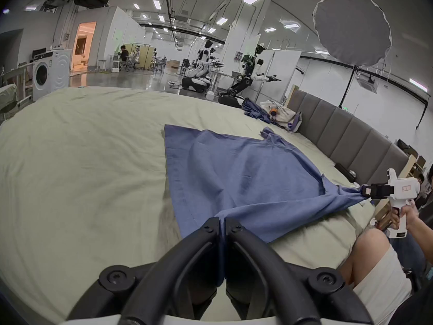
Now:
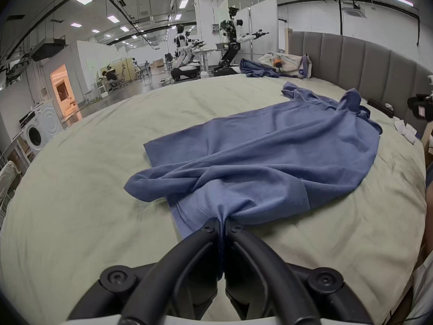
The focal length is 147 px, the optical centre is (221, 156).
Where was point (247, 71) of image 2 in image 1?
[246, 109]
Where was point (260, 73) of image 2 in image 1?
[256, 115]
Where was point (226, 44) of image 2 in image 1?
[241, 76]
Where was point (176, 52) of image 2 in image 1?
[195, 63]
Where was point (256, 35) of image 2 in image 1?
[270, 78]
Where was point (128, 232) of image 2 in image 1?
[138, 182]
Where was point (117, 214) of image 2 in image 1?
[131, 170]
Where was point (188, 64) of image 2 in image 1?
[200, 77]
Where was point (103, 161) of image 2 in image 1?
[121, 133]
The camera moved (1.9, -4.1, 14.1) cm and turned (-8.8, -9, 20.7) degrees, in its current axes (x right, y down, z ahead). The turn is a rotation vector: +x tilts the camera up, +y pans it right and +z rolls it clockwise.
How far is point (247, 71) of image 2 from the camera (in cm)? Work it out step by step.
Match in image 1: (246, 109)
Lens distortion: too large to triangulate
Estimated depth ≈ 89.0 cm
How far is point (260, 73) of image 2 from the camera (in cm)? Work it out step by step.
Match in image 1: (256, 115)
Lens distortion: too large to triangulate
Estimated depth ≈ 79.7 cm
